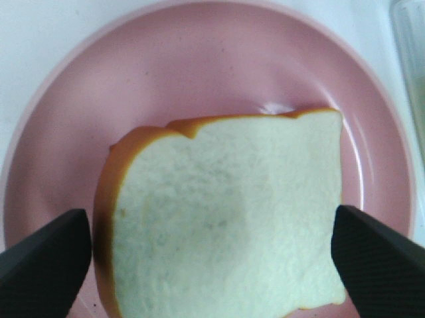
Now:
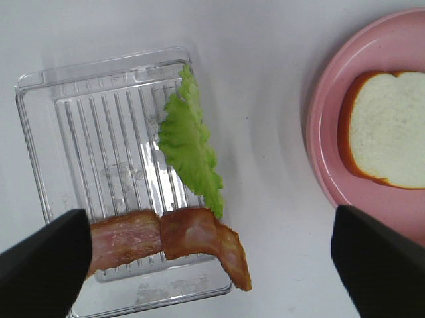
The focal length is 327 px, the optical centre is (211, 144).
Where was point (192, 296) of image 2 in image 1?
out of view
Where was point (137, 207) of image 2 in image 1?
out of view
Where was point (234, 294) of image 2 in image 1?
out of view
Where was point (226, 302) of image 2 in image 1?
out of view
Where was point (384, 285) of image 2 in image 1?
on the gripper
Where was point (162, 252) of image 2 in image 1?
out of view
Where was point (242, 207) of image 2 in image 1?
out of view
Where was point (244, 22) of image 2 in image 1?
out of view
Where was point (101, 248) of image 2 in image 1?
out of view
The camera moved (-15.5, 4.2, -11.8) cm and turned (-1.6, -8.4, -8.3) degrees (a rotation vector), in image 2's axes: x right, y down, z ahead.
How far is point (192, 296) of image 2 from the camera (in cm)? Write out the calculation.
In image 1: out of view, so can't triangulate
Depth ≈ 28.1 cm
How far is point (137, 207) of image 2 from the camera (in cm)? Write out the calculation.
In image 1: out of view, so can't triangulate
Depth ≈ 30.4 cm
